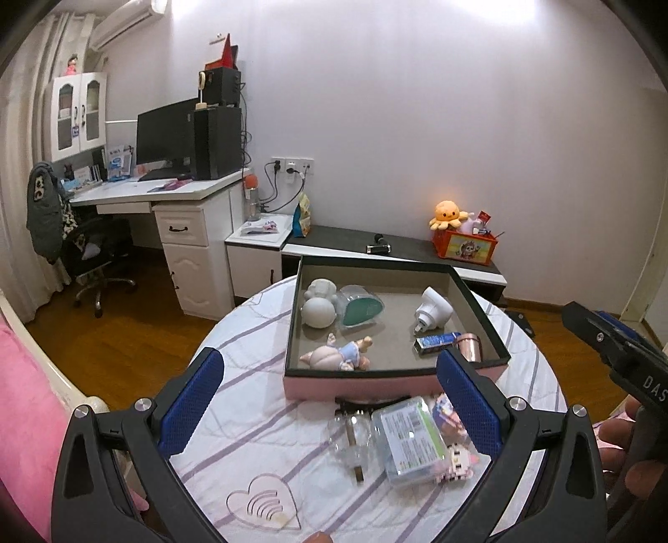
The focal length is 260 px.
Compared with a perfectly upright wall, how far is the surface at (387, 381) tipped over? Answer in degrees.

5°

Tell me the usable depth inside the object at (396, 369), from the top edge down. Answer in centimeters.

5.1 cm

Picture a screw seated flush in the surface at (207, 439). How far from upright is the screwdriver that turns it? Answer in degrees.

0°

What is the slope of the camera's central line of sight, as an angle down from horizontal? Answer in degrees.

32°

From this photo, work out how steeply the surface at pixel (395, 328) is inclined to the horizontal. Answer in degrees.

2°

